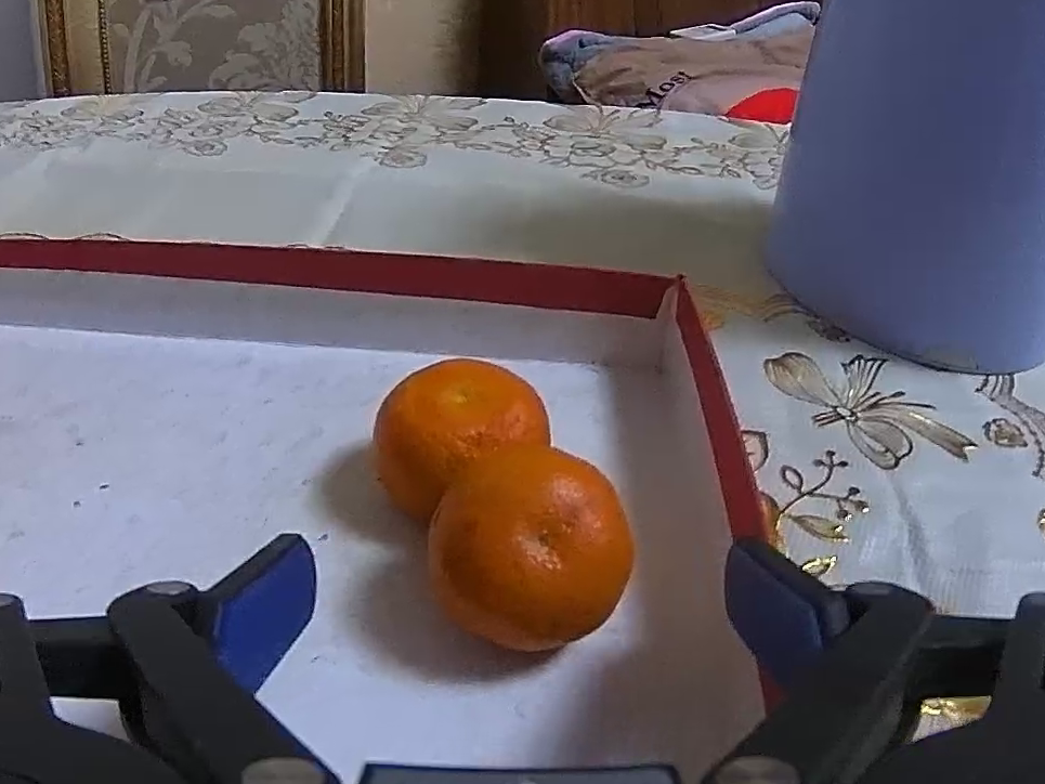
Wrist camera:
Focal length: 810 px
Query: will need to grip the tangerine at (527, 536), how wide is it
(in centimeters) Roughly is fine. Spell it out.
Result: Four centimetres.
Query: Of the tangerine at (527, 536) and the blue kettle, which one is farther from the camera?
Result: The blue kettle.
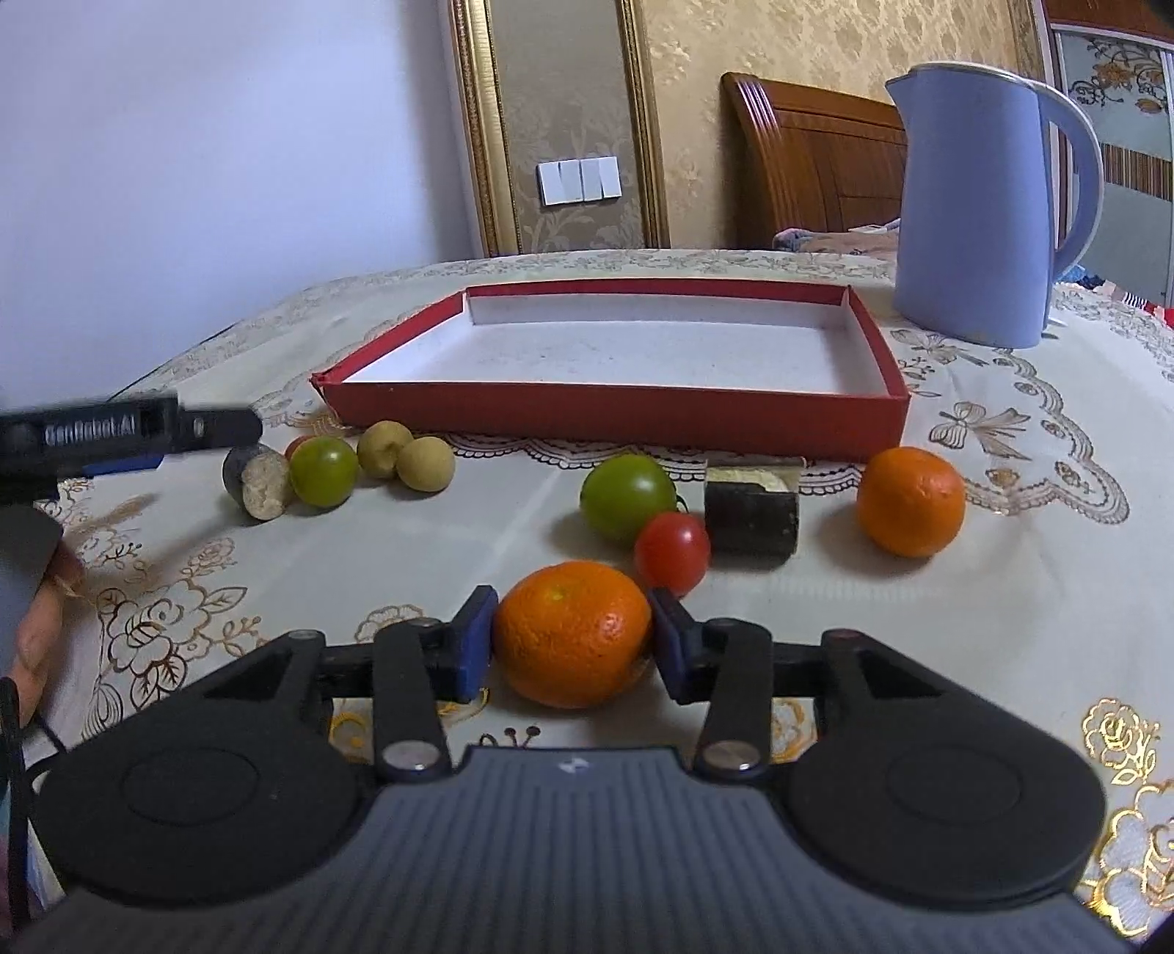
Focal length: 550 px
Query: will need to grip the orange fruit at (572, 627), how wide is it
(in centimeters) Roughly is fine. Spell it out.
Result: Four centimetres.
Query: Of the wooden headboard and the orange fruit at (572, 627), which one is farther from the camera?
Result: The wooden headboard.
